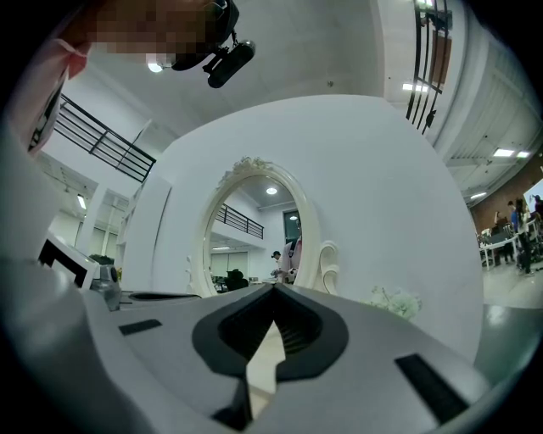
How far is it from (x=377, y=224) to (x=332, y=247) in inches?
6.47

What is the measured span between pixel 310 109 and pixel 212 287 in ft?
3.622

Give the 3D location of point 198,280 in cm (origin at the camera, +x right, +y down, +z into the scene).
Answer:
(-31.6, 25.9, 45.8)

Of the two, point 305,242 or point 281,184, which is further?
point 281,184

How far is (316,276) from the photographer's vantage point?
0.302 meters

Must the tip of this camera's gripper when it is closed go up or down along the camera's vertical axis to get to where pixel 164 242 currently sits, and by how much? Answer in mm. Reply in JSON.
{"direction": "down", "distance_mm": 127}

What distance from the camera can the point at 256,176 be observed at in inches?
22.02

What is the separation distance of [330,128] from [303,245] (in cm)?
58.0

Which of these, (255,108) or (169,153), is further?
(169,153)

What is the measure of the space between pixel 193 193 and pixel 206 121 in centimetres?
463.5

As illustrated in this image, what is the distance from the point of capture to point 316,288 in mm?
296

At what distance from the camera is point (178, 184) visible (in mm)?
963

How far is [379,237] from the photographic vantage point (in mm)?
300

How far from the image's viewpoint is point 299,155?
515 millimetres

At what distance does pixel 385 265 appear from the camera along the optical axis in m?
0.267

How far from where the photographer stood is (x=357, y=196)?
367 millimetres

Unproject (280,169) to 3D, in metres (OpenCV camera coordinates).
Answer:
(0.025, -0.189, 0.470)

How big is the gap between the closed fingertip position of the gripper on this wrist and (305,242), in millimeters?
260

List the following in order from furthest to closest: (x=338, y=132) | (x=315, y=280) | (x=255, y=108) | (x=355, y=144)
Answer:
1. (x=255, y=108)
2. (x=338, y=132)
3. (x=355, y=144)
4. (x=315, y=280)

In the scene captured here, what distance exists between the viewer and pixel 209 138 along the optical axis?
1.054m

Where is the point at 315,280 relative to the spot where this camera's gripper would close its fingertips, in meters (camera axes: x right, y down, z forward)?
(0.112, 0.105, 0.193)

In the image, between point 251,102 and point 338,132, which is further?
point 251,102

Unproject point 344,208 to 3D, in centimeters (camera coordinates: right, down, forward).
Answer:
(21.9, -3.2, 36.9)

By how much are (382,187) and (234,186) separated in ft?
2.004

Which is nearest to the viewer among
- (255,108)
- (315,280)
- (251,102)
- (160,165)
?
(315,280)

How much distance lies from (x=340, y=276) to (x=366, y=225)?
16.6 centimetres

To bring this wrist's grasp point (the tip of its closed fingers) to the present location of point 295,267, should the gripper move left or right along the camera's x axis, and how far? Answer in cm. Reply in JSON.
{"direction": "right", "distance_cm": 7.0}
